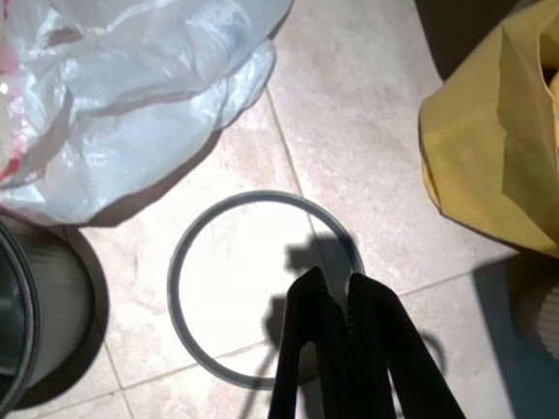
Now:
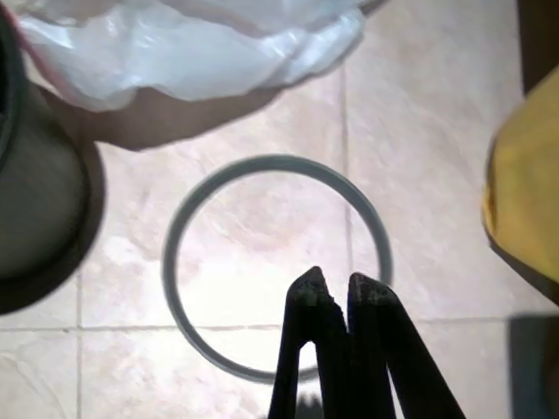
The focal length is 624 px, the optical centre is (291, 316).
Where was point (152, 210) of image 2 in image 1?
[145, 274]
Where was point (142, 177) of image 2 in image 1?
[128, 247]
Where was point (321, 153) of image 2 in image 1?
[272, 178]
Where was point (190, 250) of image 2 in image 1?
[188, 293]
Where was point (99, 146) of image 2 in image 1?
[83, 231]
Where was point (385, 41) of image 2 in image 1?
[298, 53]
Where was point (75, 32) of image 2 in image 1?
[41, 182]
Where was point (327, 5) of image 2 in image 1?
[238, 53]
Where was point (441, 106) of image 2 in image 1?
[365, 100]
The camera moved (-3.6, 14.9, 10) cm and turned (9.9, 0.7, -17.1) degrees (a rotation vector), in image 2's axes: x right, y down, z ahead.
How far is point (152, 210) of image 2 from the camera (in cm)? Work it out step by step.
In image 1: (145, 274)
Lens distortion: small
Without the rotation = (145, 274) rotated by (-9.9, -0.7, 17.1) degrees = (140, 338)
Shift in y = 338 - 210 = 128 px
Pixels from centre = 338 - 316 = 22 px
Depth = (focal length * move down - pixels from centre * move ahead) / shift = (624 * 14.9 - 22 * 10) / 128 = (9297.6 - 220) / 128 = 9077.6 / 128 = 70.9 cm
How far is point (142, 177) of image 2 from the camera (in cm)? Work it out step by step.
In image 1: (128, 247)
Lens distortion: small
Without the rotation = (128, 247) rotated by (-9.9, -0.7, 17.1) degrees = (133, 308)
Shift in y = 308 - 177 = 131 px
Pixels from centre = 308 - 316 = -8 px
Depth = (focal length * move down - pixels from centre * move ahead) / shift = (624 * 14.9 - (-8) * 10) / 131 = (9297.6 - (-80)) / 131 = 9377.6 / 131 = 71.6 cm
